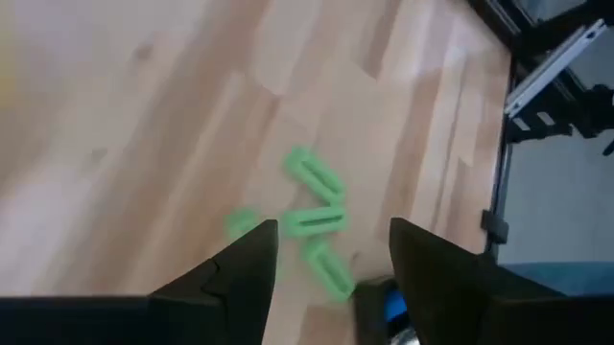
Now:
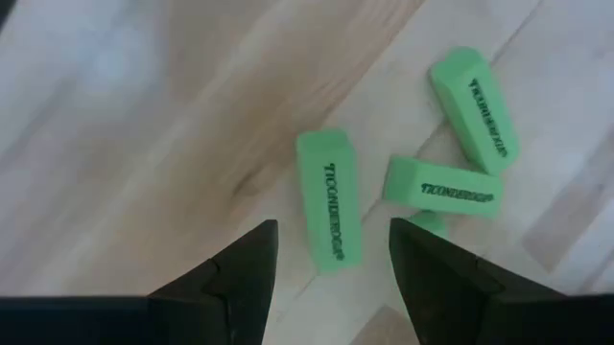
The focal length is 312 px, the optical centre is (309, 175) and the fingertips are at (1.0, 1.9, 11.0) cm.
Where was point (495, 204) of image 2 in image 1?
[346, 220]
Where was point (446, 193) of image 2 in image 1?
[315, 222]
